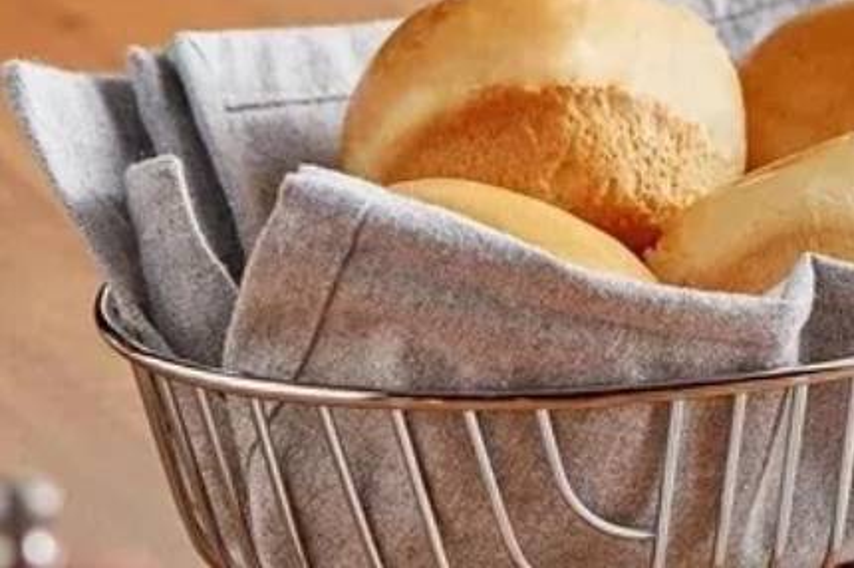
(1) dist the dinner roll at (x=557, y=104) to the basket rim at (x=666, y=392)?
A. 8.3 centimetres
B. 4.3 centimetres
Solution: A
